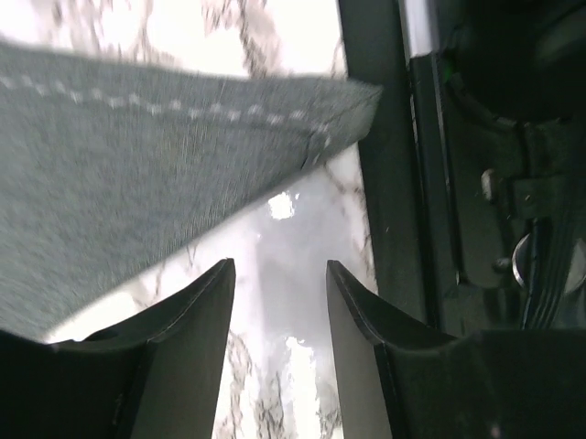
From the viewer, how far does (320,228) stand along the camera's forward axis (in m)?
0.178

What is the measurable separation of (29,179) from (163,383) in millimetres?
194

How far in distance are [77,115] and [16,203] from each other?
63 mm

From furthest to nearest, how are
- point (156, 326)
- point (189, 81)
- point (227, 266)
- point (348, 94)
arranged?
point (189, 81), point (348, 94), point (227, 266), point (156, 326)

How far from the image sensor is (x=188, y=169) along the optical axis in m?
0.188

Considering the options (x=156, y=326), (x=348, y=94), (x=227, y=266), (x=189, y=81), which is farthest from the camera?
(x=189, y=81)

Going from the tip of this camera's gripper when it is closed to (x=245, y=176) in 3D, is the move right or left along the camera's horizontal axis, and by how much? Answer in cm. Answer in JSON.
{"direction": "left", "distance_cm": 1.9}

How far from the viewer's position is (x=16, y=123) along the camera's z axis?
0.668ft

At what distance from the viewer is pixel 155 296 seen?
19.2 centimetres

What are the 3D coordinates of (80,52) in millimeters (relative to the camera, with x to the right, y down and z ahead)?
(-120, -96, 198)

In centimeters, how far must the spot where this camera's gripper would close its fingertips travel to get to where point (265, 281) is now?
3.6

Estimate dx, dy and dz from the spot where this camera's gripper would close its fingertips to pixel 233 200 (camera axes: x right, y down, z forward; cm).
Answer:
(-2.6, -3.1, 3.5)

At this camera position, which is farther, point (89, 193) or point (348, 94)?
point (89, 193)

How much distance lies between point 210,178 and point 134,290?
74mm

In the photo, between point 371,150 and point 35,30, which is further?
point 35,30

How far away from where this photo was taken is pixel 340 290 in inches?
4.26

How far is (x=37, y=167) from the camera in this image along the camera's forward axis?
0.202 meters

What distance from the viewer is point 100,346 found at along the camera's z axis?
63 mm

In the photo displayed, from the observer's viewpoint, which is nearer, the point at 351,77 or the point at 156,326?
the point at 156,326

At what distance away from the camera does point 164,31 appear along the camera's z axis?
19.1cm

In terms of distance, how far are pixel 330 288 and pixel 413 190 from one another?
79mm

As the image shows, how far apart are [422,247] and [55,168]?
8.02 inches

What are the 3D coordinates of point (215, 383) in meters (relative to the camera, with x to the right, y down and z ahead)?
(-0.025, 0.049, 0.110)

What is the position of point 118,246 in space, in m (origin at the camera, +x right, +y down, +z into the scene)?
(-0.096, 0.012, 0.195)

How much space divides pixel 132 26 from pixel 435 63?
0.161m

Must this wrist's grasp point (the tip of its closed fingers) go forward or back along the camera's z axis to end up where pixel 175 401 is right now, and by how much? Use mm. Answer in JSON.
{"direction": "back", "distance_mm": 75}

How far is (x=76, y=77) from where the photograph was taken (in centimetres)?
19.7
